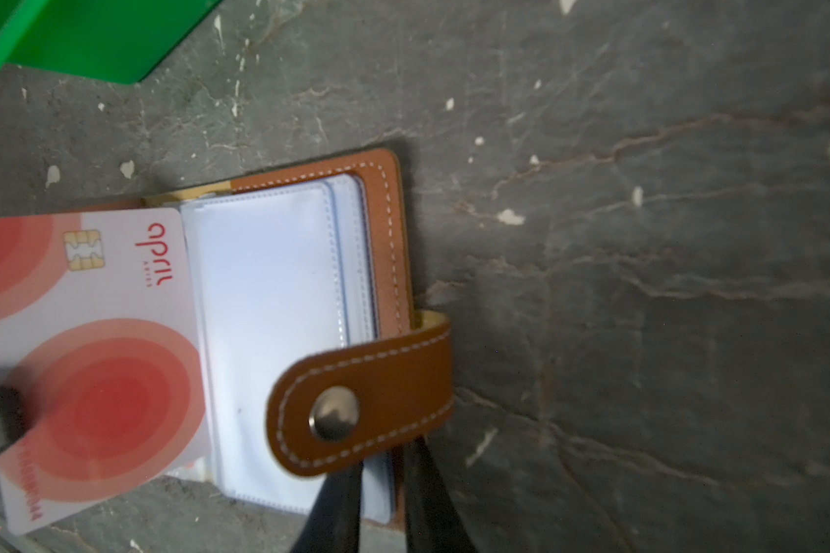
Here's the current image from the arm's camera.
* **the empty sleeve near (265, 320) distance to camera:** 10.1 centimetres
* **left-right and up-down from the tool axis to the credit card near (86, 330):** left 8.9 centimetres, up 2.4 centimetres
* **TCP correction for the green tray near (76, 36):** left 8.6 centimetres, up 9.9 centimetres
* **the empty sleeve near (265, 320) lateral offset from jaws:** left 3.5 centimetres
* **the credit card near (86, 330) offset from the gripper tips along pointing direction:** 2.0 centimetres
